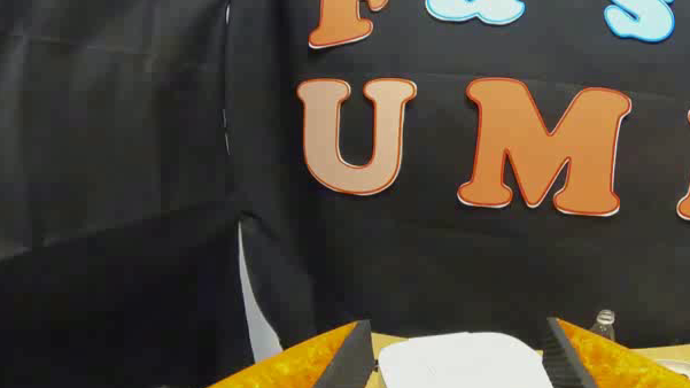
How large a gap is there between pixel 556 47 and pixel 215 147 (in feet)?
2.90

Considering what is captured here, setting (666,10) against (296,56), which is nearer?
(666,10)

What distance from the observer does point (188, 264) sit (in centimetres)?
85.0

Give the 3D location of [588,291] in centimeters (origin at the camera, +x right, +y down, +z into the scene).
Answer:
(52.1, 25.9, 65.3)

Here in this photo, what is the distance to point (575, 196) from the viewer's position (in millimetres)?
636

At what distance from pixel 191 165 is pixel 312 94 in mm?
369

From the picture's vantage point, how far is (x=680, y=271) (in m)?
0.54

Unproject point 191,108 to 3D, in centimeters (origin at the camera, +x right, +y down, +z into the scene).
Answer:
(-40.8, -23.3, 86.3)

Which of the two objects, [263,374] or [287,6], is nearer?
[263,374]

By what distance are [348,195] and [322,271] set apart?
295 millimetres

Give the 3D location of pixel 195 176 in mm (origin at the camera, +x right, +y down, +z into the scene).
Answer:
(-385, -45, 881)

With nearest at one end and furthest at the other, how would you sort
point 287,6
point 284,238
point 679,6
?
point 679,6
point 287,6
point 284,238

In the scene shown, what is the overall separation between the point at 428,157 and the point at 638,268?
1.831 ft

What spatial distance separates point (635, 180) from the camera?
1.885 feet

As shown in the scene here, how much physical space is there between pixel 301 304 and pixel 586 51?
1125mm

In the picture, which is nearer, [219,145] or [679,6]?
[679,6]

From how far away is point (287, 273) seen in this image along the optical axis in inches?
43.73

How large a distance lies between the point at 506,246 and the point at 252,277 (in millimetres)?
744

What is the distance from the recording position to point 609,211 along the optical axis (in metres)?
0.61

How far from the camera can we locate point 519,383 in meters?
0.36

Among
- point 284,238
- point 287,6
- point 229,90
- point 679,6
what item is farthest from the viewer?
point 284,238

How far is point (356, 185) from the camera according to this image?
2.896ft

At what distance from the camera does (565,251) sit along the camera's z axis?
66.6 centimetres
